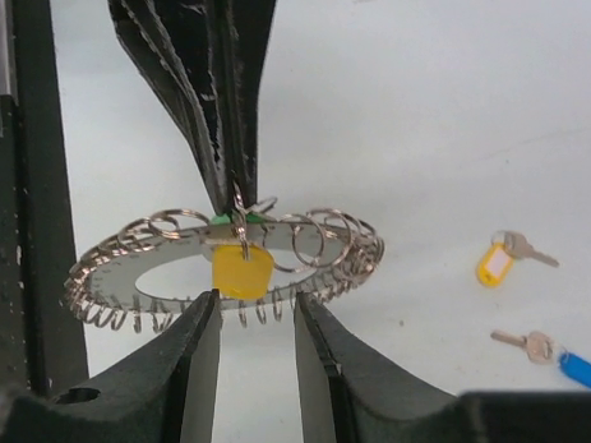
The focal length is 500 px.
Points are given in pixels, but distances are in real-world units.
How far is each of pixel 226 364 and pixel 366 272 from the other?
0.19 m

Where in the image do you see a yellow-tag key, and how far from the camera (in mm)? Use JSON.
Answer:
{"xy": [501, 262], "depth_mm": 444}

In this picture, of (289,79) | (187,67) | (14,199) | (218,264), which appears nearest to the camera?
(187,67)

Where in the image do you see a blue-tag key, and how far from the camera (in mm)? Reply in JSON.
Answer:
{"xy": [575, 370], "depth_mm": 414}

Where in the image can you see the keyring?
(102, 278)

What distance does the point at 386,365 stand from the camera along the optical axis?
9.1 centimetres

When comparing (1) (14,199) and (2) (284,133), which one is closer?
(1) (14,199)

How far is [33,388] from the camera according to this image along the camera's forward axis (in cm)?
34.3

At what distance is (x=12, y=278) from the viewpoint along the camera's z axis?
0.37 m

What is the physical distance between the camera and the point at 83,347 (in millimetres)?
365

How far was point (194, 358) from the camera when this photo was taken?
0.307ft

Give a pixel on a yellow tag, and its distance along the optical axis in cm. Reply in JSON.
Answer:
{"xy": [240, 271], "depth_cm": 17.9}

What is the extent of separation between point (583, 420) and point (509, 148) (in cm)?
50.6

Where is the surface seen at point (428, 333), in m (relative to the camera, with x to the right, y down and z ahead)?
(0.108, 0.092, 0.412)

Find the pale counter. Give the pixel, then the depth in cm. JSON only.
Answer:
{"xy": [460, 90], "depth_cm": 51.3}

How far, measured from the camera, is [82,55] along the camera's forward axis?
0.46 m

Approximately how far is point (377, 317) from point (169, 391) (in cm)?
34.8

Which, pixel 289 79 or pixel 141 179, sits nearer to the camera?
pixel 141 179

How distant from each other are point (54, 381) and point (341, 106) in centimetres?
34.2

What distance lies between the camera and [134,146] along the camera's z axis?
0.43 metres

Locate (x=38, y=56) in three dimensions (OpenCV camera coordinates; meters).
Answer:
(-0.238, -0.153, 0.452)

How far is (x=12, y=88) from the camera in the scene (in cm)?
43.1
